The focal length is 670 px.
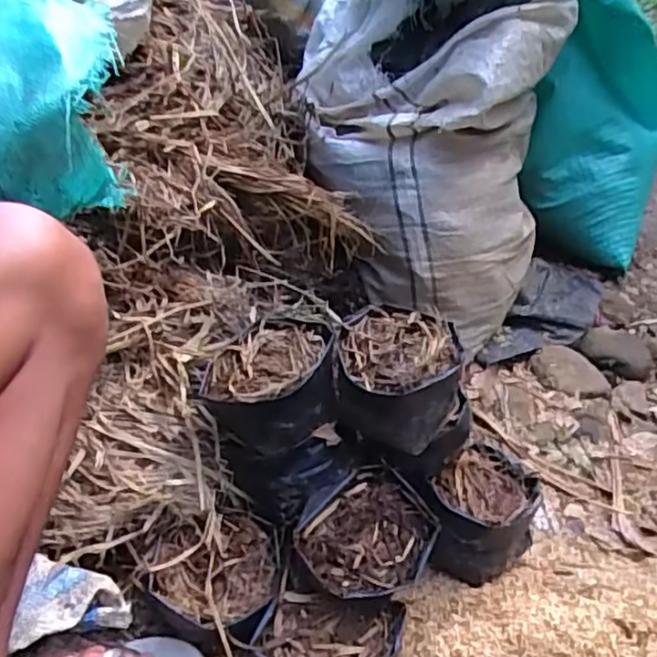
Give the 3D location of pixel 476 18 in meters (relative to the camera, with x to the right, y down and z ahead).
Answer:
(0.183, -0.382, 0.822)

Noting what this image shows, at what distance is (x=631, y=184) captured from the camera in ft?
3.351

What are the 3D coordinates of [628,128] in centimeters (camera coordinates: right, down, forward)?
(46.1, -30.8, 102.6)

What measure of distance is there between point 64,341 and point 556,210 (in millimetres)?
802

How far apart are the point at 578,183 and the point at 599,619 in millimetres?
663

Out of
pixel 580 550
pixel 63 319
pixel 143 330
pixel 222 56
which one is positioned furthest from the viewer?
pixel 222 56

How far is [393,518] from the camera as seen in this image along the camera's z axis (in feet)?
1.959

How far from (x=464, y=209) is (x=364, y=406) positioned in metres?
0.355

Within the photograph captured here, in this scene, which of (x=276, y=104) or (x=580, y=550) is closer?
(x=580, y=550)

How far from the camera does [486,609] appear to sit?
62.3cm

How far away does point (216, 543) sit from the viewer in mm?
625

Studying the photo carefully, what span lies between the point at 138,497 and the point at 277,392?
6.86 inches

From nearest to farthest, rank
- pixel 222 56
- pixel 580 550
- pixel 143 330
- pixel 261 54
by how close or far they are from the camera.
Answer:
pixel 143 330
pixel 580 550
pixel 222 56
pixel 261 54

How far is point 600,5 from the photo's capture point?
0.885m

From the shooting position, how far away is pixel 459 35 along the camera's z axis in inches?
32.74

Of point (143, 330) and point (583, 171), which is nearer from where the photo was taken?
point (143, 330)

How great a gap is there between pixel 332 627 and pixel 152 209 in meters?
0.423

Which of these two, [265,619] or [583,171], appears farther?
[583,171]

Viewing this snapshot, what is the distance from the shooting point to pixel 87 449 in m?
0.629

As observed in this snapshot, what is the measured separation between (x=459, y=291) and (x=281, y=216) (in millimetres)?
253

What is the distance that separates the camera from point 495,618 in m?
0.607

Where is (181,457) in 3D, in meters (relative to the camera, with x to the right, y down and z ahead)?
(-0.148, 0.129, 0.667)

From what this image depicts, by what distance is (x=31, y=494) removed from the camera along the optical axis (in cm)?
48.0
